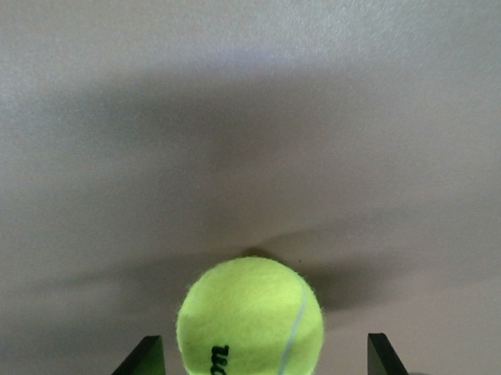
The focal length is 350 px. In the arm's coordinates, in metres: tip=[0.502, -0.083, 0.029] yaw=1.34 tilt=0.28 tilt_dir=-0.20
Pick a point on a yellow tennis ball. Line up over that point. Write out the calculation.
Yellow tennis ball: at (252, 327)
Going straight down, the gripper lands at: (266, 342)
Error right in the picture ≈ -0.004 m
Error up in the picture ≈ 0.023 m
Picture right, in the arm's axes = (cos(yaw), sin(yaw)) = (cos(1.34), sin(1.34)) = (0.229, 0.973)
Picture up, in the arm's axes = (-sin(yaw), cos(yaw)) = (-0.973, 0.229)
Move = error right × picture right + error up × picture up = -0.004 × (0.229, 0.973) + 0.023 × (-0.973, 0.229) = (-0.023, 0.001) m
Goal = tip + move = (0.502, -0.083) + (-0.023, 0.001) = (0.479, -0.082) m
Length of the move = √((-0.023)² + 0.001²) = 0.023 m
Lined up to begin with (within 0.02 m)? 0.023 ≥ 0.02, so no
